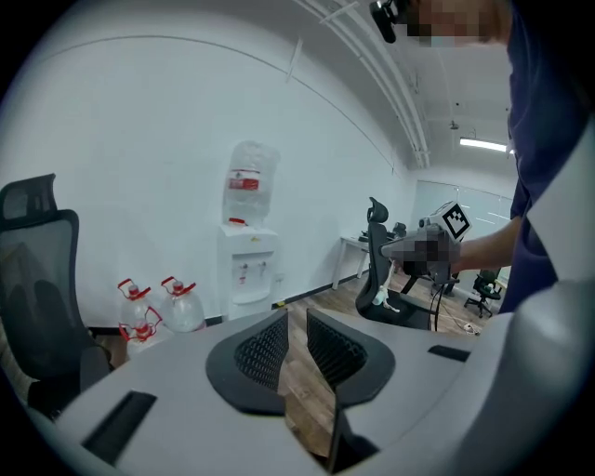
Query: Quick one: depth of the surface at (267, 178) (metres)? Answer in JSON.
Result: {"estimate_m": 0.712}
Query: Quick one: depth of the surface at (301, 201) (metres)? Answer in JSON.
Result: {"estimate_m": 1.189}
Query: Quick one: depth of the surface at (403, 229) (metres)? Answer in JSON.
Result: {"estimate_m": 2.999}
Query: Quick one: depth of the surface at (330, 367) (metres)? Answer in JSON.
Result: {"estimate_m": 0.073}
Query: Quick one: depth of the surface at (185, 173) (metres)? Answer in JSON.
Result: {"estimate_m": 0.637}
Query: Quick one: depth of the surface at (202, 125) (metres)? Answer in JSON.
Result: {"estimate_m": 0.601}
